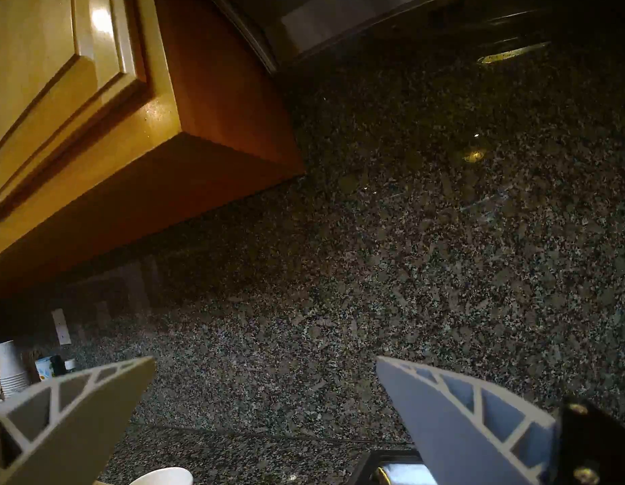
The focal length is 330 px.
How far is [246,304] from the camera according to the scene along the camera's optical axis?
1.936 feet

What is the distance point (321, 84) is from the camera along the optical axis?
514 millimetres

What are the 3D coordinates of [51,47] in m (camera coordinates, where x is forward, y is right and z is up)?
(0.318, -0.300, 0.239)

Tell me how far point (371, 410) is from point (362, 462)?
3.89 inches

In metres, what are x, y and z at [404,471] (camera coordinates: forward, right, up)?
(0.401, 0.130, -0.301)

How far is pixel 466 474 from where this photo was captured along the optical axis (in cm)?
6.2

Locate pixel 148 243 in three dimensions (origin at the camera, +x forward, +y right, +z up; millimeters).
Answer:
(677, -355, 3)

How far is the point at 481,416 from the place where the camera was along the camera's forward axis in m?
0.065

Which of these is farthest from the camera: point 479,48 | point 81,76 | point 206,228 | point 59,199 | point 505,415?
point 206,228

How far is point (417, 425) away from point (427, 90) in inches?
18.71

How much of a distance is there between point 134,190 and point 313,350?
372mm

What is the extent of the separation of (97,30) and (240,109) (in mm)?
172

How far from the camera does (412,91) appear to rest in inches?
18.40

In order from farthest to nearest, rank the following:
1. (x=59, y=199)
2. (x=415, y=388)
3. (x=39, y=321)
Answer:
1. (x=39, y=321)
2. (x=59, y=199)
3. (x=415, y=388)

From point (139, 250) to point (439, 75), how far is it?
65.4cm

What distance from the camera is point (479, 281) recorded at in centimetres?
45.0

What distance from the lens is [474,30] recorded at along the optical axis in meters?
0.427

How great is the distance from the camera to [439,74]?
0.453m

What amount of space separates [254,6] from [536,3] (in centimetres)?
37.6

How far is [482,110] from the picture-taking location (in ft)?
1.433

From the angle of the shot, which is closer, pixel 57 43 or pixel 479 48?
pixel 57 43

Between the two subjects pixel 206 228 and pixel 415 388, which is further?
pixel 206 228

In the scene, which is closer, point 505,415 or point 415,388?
point 505,415
